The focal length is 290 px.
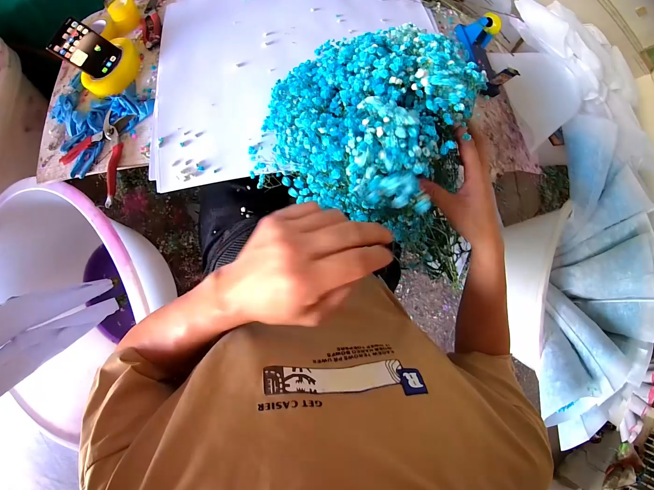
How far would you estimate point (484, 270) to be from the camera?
0.324m

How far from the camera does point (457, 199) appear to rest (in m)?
0.310

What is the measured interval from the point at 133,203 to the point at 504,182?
177.0cm

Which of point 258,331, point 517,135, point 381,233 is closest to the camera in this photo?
point 381,233

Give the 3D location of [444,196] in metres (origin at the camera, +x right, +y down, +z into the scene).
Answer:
(0.139, -0.057, 0.315)

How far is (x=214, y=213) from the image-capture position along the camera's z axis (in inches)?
20.48

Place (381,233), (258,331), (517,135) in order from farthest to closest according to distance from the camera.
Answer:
(517,135) > (258,331) > (381,233)

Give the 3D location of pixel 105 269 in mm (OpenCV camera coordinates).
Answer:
(-897, 101, 911)

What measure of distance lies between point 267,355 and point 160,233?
84.5 cm

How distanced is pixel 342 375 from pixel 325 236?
119 millimetres

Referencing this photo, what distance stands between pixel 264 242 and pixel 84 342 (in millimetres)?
859

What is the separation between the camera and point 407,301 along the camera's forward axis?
1.201 metres

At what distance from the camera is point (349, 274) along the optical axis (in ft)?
0.655

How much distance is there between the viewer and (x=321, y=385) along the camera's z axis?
21.1 centimetres

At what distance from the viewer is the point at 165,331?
0.259 m

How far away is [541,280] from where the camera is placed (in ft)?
2.192

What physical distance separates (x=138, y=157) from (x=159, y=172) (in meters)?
0.069

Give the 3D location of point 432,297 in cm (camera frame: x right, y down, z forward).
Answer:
(48.7, 23.8, 124.7)

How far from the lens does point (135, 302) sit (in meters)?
0.439

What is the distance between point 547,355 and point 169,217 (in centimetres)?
132.5

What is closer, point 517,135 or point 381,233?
point 381,233

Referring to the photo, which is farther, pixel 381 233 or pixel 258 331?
pixel 258 331
